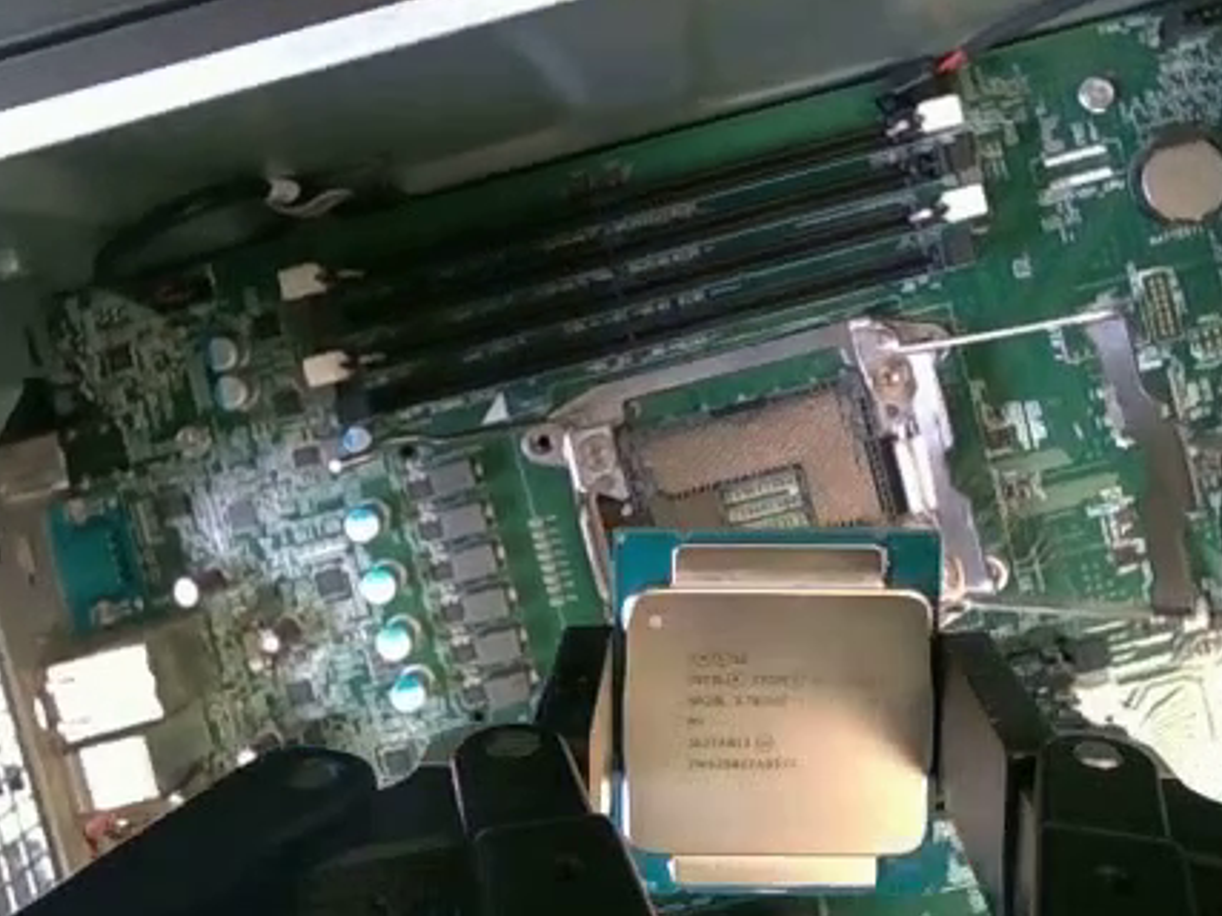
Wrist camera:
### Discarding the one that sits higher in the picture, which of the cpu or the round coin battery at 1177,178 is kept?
the cpu

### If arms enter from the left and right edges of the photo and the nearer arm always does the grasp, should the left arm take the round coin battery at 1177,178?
no

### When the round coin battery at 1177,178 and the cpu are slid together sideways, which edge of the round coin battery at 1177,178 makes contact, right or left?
left

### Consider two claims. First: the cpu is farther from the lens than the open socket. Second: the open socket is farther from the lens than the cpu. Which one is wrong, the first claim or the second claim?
the first claim

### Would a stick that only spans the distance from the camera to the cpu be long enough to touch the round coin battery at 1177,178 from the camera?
no

